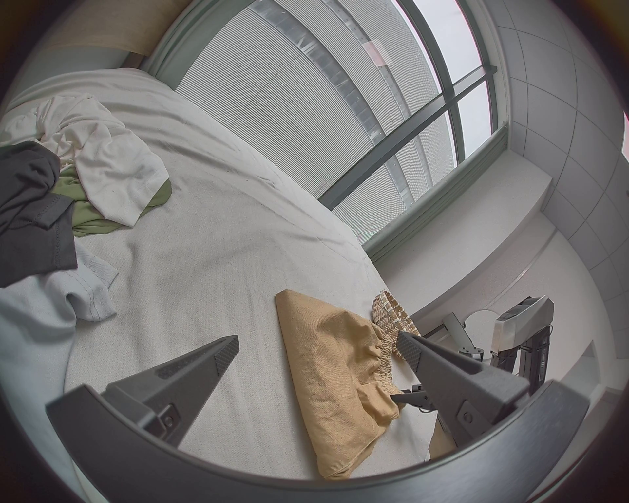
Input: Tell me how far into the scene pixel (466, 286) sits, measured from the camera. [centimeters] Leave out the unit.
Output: 162.7
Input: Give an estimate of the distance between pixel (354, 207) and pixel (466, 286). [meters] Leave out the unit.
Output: 1.711
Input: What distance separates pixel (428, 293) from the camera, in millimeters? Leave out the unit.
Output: 1611
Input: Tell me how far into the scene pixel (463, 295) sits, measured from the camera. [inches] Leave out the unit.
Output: 66.1
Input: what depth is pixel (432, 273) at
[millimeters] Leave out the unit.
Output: 1644
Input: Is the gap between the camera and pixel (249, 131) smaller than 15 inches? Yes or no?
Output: No.
